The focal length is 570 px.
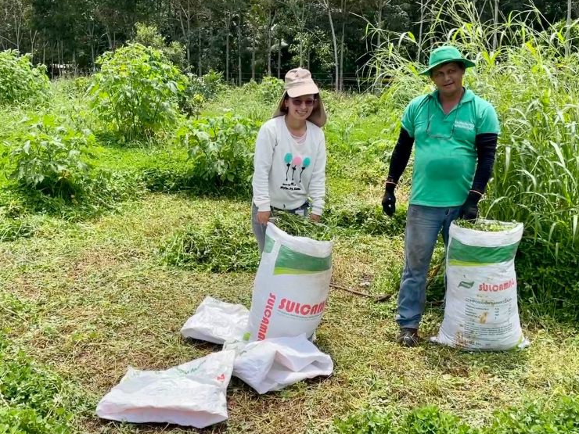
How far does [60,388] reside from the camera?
258cm

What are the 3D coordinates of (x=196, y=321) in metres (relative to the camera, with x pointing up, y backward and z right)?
(-0.57, -3.13, -0.51)

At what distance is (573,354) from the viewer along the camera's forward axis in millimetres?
2927

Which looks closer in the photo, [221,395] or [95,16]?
[221,395]

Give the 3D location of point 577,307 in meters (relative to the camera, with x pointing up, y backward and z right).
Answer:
(-0.53, -3.29, 1.68)

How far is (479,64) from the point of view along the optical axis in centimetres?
390

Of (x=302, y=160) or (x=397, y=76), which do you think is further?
(x=397, y=76)

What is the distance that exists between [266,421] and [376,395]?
1.73 ft

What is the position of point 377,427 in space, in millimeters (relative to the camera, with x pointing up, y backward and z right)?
(-841, -2274, 352)

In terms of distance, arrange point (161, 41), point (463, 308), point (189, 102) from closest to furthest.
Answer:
point (463, 308)
point (189, 102)
point (161, 41)

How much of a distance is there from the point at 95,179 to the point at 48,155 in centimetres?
50

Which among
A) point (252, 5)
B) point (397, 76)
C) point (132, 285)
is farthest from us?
point (252, 5)

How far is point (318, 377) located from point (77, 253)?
2357 millimetres

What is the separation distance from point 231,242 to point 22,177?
223 centimetres

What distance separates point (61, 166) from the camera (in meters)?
5.20

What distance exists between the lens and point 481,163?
114 inches

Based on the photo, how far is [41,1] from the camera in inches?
1182

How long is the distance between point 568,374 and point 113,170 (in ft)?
15.6

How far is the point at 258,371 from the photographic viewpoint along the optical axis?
2.61 metres

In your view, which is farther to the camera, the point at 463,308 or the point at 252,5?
the point at 252,5

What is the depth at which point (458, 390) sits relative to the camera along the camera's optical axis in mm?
2640

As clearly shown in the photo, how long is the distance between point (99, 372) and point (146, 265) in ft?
4.60

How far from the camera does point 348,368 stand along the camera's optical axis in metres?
2.84
